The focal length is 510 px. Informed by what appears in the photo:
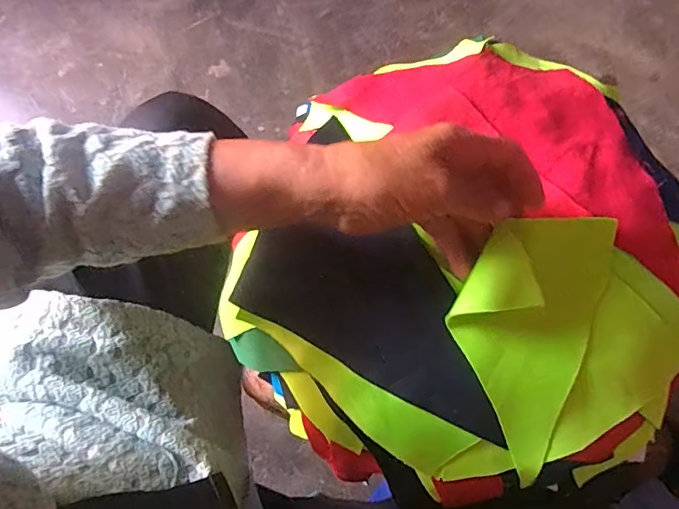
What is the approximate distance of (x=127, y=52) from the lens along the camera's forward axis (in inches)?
39.89

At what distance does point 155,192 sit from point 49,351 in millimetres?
208

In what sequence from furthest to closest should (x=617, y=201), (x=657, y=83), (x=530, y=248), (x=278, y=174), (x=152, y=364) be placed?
1. (x=657, y=83)
2. (x=152, y=364)
3. (x=617, y=201)
4. (x=530, y=248)
5. (x=278, y=174)

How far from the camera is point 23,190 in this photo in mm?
283

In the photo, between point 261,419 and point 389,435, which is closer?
point 389,435

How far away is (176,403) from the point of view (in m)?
0.43

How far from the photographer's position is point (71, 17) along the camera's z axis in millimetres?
1021

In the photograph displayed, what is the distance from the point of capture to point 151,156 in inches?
11.29

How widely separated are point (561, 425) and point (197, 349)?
1.020 feet

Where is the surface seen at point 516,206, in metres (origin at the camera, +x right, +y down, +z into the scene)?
(0.107, -0.029, 0.302)

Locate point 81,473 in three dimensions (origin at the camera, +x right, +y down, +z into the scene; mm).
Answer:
(-164, 140, 340)

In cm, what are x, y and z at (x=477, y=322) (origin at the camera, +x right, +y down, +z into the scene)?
(8.8, 4.3, 31.8)

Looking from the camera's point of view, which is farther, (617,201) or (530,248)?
(617,201)

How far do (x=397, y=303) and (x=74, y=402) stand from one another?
0.26 m

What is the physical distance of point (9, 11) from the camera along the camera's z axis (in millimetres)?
1043

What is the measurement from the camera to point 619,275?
324 mm

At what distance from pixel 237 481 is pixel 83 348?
0.520 ft

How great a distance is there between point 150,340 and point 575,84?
410 mm

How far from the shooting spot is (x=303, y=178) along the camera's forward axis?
0.27m

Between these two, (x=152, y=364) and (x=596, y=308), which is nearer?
(x=596, y=308)

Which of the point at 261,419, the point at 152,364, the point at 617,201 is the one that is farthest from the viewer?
the point at 261,419

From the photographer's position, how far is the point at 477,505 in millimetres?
356

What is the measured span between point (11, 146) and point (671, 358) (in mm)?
423
